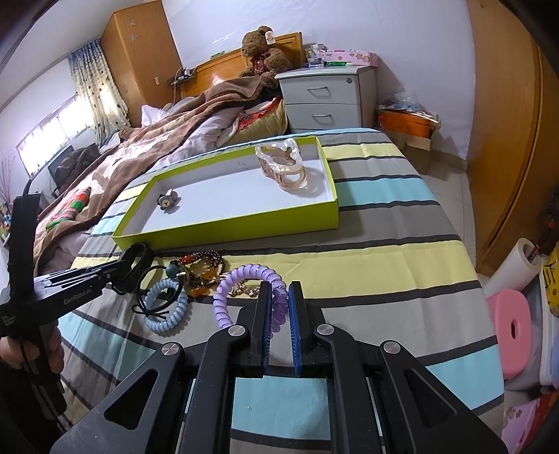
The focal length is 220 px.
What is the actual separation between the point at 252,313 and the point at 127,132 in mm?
2239

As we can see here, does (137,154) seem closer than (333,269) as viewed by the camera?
No

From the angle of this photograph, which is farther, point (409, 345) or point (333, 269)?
point (333, 269)

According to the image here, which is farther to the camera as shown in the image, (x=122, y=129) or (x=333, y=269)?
(x=122, y=129)

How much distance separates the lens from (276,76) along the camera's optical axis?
0.82 m

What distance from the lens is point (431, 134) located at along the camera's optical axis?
0.82m

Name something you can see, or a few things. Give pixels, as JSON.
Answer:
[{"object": "purple coil tie", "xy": [241, 275]}]

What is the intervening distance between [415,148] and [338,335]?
1.19 meters

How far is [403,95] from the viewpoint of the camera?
0.86 meters

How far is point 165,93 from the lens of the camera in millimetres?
1621

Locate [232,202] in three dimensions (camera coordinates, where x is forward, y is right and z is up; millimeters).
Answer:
(258, -56, 39)

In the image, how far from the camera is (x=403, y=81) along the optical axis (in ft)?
2.75

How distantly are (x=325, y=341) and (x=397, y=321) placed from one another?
3.45 inches

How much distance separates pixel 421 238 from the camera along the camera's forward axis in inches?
6.43

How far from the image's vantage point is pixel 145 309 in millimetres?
161

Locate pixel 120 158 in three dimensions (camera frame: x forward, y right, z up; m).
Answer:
(0.863, -0.837, 0.405)

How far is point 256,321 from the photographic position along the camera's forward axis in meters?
0.08

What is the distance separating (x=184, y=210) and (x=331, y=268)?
0.680ft
